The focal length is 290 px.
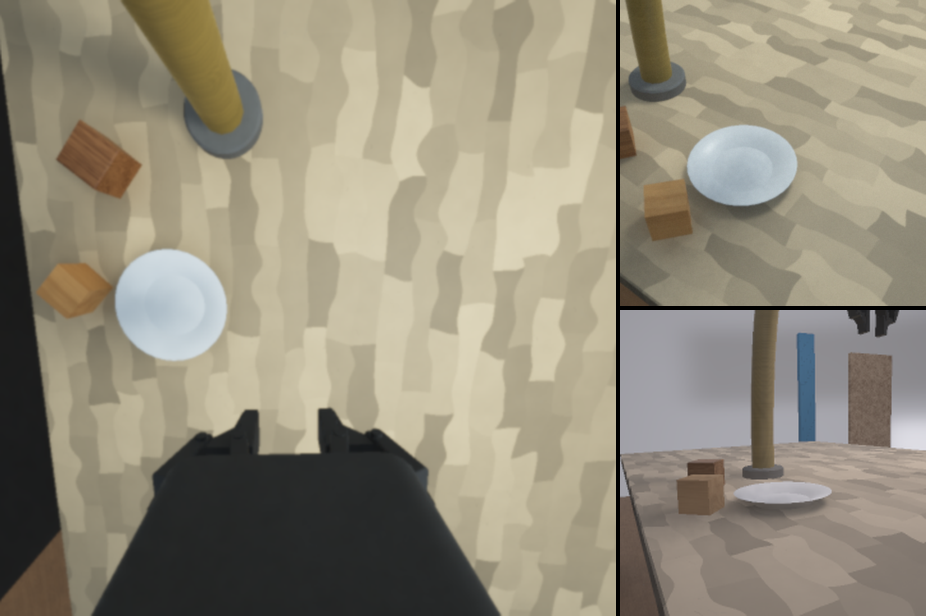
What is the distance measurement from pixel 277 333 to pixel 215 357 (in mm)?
93

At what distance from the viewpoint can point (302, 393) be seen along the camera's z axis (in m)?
0.403

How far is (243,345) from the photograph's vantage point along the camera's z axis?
386mm

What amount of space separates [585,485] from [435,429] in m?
0.234

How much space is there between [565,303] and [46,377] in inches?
27.75

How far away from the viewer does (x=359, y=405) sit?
1.348ft

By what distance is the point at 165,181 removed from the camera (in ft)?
1.133

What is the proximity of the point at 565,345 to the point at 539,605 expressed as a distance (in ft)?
1.375

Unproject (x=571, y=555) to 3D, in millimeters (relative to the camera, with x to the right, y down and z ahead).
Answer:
(390, 370, 471)

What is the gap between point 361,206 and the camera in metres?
0.366

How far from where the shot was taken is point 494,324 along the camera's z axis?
40.2 centimetres

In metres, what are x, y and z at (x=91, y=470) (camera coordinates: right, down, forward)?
(-0.326, 0.243, 0.404)

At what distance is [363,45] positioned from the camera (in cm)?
33.6

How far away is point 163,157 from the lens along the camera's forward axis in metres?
0.341

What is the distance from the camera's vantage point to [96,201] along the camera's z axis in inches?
13.52

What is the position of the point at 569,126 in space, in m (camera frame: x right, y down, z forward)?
(0.300, -0.211, 0.366)

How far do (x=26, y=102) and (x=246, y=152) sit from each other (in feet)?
0.891
